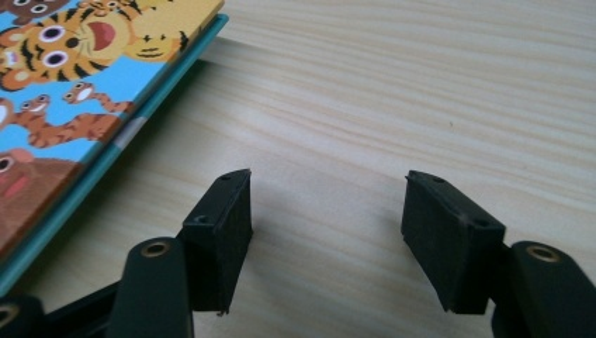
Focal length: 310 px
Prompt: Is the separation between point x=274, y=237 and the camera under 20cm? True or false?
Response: true

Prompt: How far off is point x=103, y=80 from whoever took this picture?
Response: 10.2cm

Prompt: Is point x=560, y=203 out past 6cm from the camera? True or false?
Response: true

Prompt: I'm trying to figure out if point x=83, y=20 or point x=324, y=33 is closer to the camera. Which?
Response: point x=83, y=20

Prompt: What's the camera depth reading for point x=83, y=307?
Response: 5.8cm

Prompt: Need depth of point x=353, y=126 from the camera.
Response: 13.0cm

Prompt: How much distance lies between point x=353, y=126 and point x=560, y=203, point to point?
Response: 8.2cm

